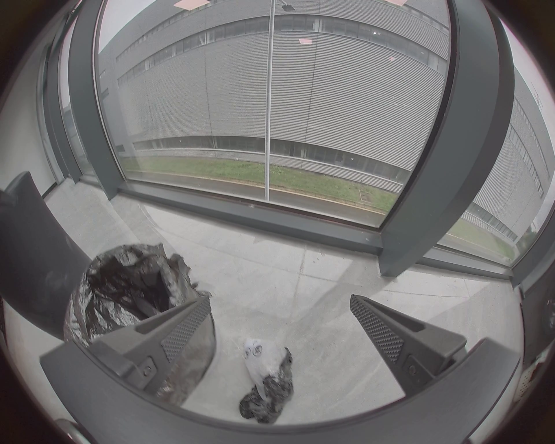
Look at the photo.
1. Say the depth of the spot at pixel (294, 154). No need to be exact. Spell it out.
forty-two centimetres
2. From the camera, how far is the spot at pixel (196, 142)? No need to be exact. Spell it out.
forty-six centimetres
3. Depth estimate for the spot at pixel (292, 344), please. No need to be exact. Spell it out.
twenty-nine centimetres
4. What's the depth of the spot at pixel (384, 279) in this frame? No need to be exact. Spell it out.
forty centimetres
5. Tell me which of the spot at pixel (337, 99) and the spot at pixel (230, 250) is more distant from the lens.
the spot at pixel (230, 250)
